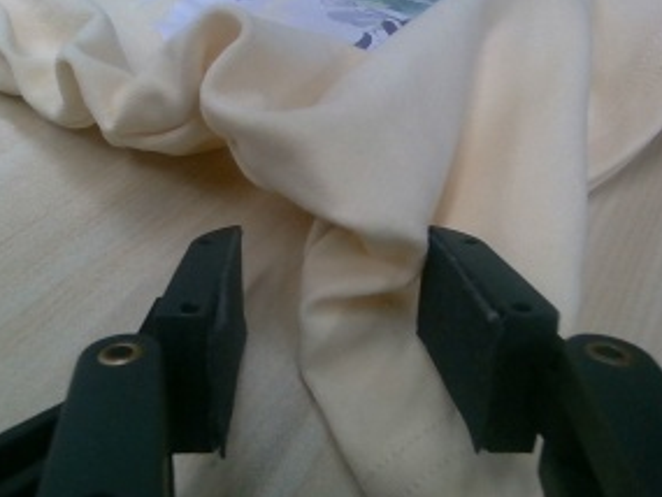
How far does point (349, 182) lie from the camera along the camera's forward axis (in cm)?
9.1

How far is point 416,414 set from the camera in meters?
0.088

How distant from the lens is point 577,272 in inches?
4.30

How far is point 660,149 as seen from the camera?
16.7cm

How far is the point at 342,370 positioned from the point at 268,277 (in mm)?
30

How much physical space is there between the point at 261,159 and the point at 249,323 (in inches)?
1.40

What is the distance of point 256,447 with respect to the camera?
9.5 centimetres

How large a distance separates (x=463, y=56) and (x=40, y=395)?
12.0cm

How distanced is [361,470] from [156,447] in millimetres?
56

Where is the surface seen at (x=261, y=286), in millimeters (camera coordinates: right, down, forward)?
(-15, 8, 109)

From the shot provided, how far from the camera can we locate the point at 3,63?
0.420ft

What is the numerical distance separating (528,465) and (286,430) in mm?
43

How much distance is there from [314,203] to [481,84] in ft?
0.214

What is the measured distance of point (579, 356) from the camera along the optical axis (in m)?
0.069

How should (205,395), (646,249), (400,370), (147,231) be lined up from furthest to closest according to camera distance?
(646,249) > (147,231) > (400,370) > (205,395)

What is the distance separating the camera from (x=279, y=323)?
0.325ft

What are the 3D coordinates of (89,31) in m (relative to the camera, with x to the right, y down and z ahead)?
(-0.063, -0.057, 0.124)

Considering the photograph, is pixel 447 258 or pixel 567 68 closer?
pixel 447 258

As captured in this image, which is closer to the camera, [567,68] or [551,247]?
[551,247]

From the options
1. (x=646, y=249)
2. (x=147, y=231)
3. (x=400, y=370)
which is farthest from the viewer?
(x=646, y=249)

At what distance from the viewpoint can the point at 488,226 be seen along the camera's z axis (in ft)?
0.373

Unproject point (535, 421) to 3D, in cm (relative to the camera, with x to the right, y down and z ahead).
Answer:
(2.9, 2.5, 7.5)

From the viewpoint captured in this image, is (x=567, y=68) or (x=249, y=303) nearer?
(x=249, y=303)
